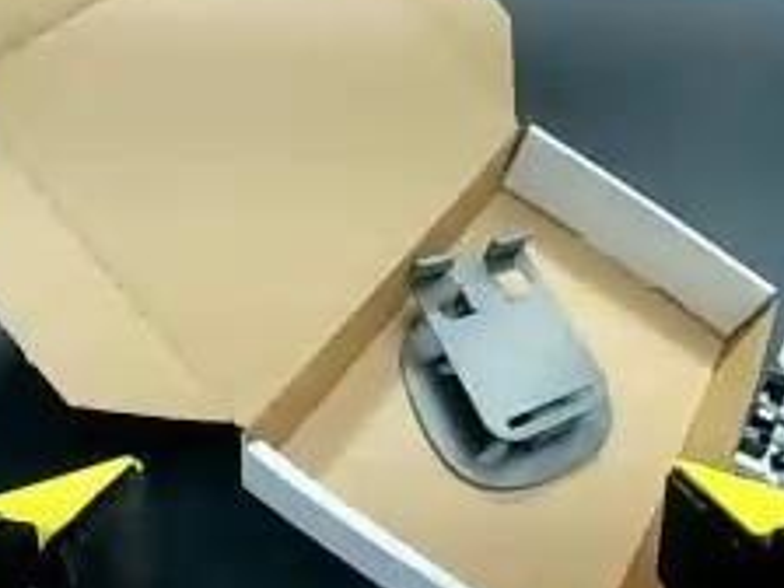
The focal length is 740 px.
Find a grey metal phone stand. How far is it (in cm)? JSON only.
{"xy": [498, 376], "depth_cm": 26.9}
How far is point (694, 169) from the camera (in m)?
0.41
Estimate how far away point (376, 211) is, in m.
0.27
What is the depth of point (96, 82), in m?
0.23
